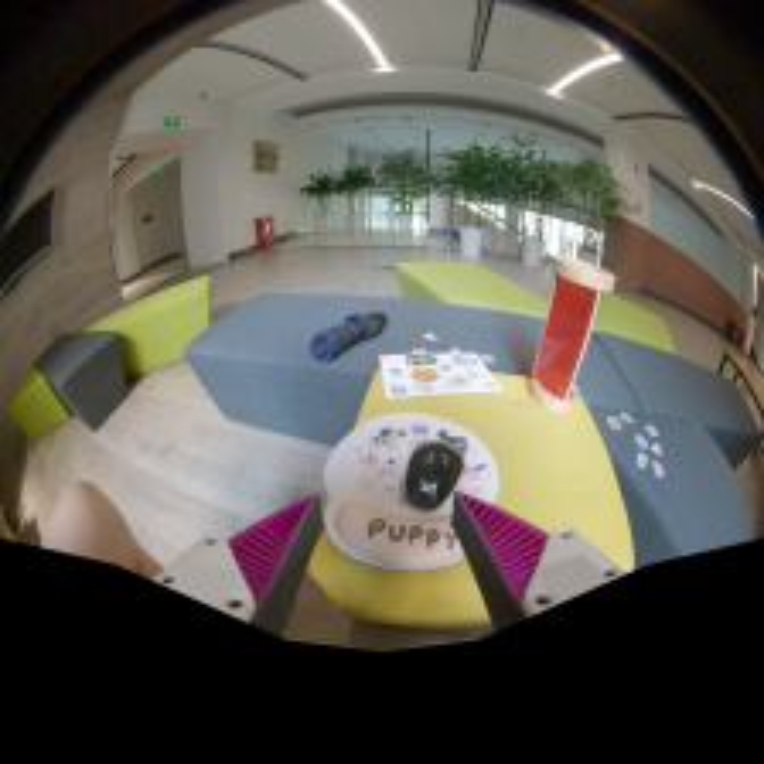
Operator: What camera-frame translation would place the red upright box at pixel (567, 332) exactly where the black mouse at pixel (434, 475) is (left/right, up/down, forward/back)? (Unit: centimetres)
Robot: left by 23.7, down by 18.3, back by 8.8
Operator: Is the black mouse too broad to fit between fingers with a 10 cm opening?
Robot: no
